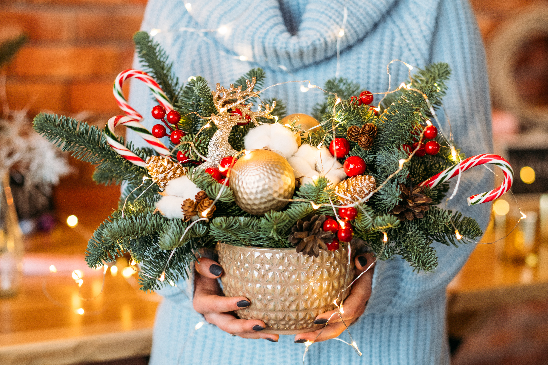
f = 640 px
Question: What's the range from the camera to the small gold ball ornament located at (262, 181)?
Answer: 636 millimeters

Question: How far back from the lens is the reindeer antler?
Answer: 712 millimeters

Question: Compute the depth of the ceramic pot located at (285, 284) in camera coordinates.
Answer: 675 millimeters

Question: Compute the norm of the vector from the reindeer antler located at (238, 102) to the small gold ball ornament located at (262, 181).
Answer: 120 millimeters

